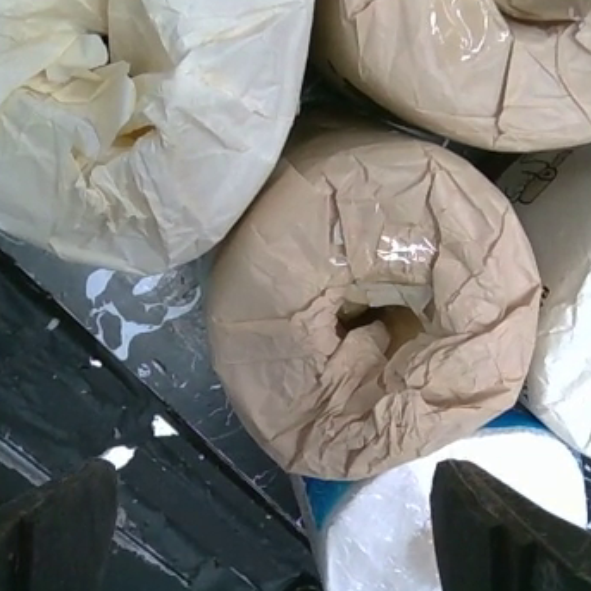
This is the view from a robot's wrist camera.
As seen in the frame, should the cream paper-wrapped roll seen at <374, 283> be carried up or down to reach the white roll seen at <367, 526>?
down
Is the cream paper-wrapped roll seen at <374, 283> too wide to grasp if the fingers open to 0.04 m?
yes
